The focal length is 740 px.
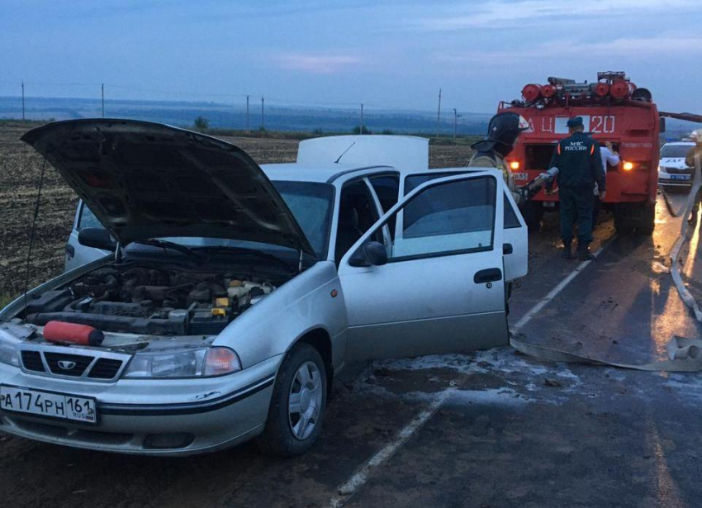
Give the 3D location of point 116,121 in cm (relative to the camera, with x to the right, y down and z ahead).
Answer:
(-126, -72, 398)

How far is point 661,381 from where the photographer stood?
568 cm

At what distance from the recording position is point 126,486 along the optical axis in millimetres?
3949

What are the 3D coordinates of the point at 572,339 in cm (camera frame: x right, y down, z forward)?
(205, 79, 682)

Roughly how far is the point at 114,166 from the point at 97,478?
183 centimetres

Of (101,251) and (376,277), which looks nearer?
(376,277)

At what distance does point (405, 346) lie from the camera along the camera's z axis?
16.2 feet

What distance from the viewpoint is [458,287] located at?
4.98 m

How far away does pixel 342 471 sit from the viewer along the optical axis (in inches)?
163

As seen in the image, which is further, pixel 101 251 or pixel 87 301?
pixel 101 251

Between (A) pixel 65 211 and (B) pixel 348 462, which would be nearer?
(B) pixel 348 462

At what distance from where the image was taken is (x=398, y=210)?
5203 mm

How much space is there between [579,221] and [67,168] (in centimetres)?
810

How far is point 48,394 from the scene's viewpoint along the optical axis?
3725 mm

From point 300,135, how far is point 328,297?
4857 cm

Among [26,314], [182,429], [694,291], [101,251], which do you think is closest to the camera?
[182,429]

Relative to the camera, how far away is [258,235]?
478 cm

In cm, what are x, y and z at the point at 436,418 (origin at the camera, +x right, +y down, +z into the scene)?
(57, 110, 495)

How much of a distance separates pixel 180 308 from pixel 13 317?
0.98 metres

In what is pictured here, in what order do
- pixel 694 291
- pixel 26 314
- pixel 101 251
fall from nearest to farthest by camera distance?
pixel 26 314 < pixel 101 251 < pixel 694 291

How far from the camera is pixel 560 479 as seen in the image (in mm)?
4074

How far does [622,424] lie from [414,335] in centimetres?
148

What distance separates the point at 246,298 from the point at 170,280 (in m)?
0.83
